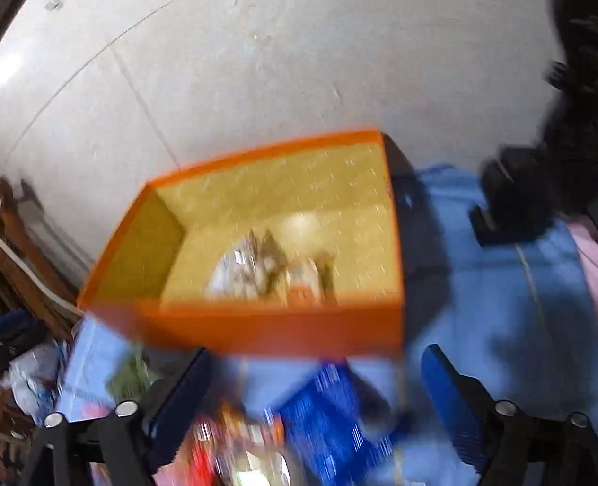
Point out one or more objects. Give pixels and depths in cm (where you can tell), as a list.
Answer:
- rice cracker packet (303, 283): 30.5 cm
- blue packet (331, 416): 19.9 cm
- orange box (269, 326): 20.8 cm
- clear white packet (241, 274)

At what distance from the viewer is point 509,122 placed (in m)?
0.26

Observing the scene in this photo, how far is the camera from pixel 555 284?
0.23 m

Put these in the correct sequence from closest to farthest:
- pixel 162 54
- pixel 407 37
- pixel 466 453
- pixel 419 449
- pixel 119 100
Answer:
pixel 466 453 → pixel 419 449 → pixel 407 37 → pixel 162 54 → pixel 119 100

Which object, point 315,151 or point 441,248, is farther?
point 315,151

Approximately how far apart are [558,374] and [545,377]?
0.02 meters

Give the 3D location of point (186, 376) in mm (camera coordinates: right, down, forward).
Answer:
(-38, 43, 83)

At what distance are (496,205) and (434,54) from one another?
16.8 cm

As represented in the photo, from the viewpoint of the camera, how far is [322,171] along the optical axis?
13.99 inches

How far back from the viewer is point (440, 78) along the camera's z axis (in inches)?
9.69

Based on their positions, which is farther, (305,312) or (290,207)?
(290,207)

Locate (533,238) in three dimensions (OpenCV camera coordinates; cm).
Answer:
(27.8, -1.3, 26.4)

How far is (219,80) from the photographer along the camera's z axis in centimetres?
28.5

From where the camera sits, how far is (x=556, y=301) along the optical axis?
21.4 centimetres

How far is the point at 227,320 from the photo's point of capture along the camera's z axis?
0.21 m

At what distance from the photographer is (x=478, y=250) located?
0.945 feet

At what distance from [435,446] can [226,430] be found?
18.5cm

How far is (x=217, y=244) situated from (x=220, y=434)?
0.898 ft
